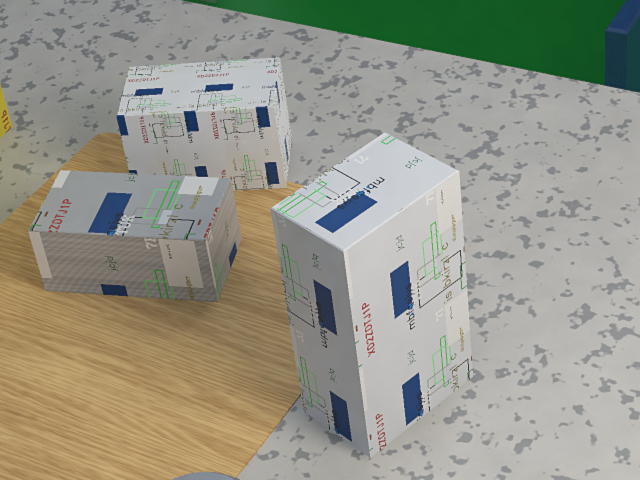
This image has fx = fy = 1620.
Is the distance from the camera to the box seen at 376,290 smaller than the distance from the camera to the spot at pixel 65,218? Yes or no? yes
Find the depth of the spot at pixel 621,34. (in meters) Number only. 2.180
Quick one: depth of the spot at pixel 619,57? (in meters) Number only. 2.205
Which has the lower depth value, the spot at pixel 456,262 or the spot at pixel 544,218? spot at pixel 456,262
